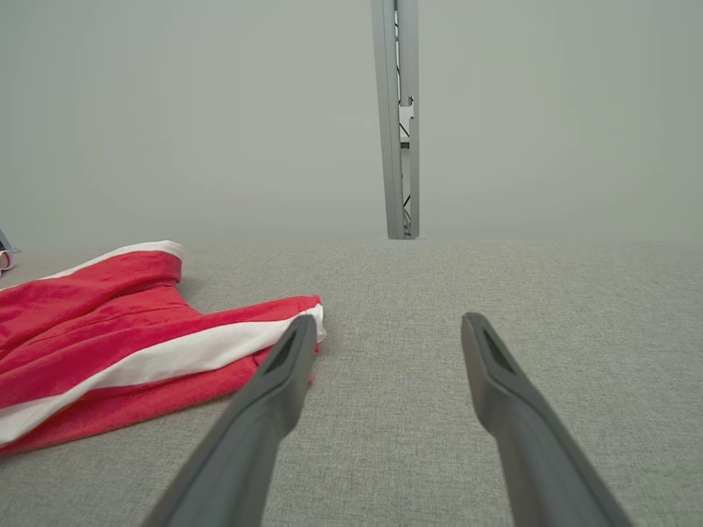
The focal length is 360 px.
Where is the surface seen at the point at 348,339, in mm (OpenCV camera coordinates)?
(-2, 57, 268)

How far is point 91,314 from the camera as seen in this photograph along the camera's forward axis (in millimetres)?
280

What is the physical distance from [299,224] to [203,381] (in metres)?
0.573

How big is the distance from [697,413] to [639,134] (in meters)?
0.575

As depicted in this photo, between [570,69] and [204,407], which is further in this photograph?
[570,69]

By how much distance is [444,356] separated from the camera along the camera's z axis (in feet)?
0.792

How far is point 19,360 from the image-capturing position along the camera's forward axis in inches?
9.53

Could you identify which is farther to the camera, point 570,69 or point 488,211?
point 488,211

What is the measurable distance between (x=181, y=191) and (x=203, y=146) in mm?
117

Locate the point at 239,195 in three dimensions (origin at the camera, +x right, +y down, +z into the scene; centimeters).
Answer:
(-22.8, -13.7, 77.5)

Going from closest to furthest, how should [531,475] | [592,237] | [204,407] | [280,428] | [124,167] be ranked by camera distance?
[531,475] → [280,428] → [204,407] → [592,237] → [124,167]

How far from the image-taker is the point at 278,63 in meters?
0.648

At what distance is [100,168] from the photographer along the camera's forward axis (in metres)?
0.805

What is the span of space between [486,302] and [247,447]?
266 millimetres

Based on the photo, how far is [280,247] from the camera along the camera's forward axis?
1.506 ft

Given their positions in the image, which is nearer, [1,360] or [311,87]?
[1,360]

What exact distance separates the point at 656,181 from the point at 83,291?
829 millimetres

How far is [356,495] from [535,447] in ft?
0.452

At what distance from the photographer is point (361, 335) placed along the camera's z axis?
0.885ft

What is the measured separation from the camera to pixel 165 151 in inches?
30.00

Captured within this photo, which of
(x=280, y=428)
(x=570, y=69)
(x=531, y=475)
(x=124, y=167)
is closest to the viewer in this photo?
(x=531, y=475)

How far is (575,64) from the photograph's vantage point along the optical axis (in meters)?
0.557

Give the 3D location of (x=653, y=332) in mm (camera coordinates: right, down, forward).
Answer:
(225, 51, 244)
